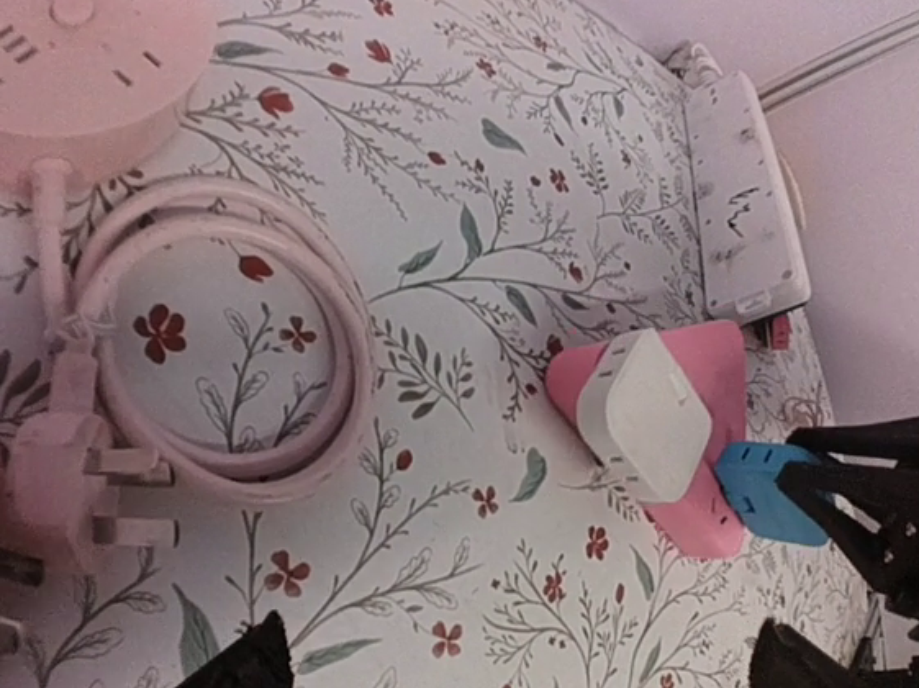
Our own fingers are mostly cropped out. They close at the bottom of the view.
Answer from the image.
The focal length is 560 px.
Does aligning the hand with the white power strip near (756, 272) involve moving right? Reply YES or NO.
YES
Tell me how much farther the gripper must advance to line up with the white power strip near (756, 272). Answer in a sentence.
The approach-axis offset between the TCP and the white power strip near (756, 272) is 31.7 centimetres.
